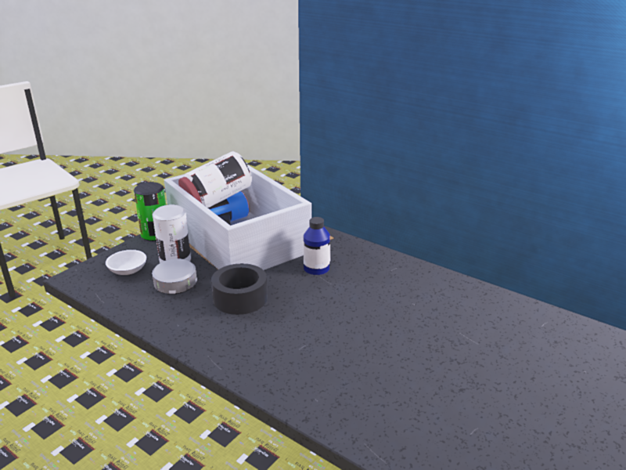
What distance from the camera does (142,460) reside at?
1.941 meters

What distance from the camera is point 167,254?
4.049ft

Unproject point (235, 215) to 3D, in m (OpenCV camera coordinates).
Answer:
(-0.183, -0.045, 1.409)

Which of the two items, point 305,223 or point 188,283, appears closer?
point 188,283

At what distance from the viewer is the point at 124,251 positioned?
1272mm

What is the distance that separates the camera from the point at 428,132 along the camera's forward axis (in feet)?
5.037

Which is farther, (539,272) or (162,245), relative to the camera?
(539,272)

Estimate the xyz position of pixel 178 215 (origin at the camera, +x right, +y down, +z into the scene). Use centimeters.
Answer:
(-27.4, -4.1, 120.7)

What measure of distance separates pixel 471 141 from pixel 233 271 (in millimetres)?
696

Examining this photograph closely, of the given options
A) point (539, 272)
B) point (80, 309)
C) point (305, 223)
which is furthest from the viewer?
point (539, 272)

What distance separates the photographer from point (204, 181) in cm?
129.8

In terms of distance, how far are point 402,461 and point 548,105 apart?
34.78 inches

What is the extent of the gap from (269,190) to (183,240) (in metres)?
0.241

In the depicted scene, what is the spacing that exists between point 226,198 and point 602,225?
868mm

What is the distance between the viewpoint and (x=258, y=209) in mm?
1436

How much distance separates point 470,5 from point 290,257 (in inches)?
27.51

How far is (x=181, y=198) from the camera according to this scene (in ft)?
4.287

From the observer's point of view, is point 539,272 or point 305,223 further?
point 539,272

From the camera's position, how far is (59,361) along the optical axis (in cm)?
236.5

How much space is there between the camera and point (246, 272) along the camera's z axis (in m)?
1.176

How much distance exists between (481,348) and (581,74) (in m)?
0.646

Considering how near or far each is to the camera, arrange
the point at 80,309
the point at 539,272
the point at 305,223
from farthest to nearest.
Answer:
1. the point at 539,272
2. the point at 305,223
3. the point at 80,309

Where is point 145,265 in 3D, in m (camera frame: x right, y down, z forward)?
(-0.358, 0.066, 1.267)
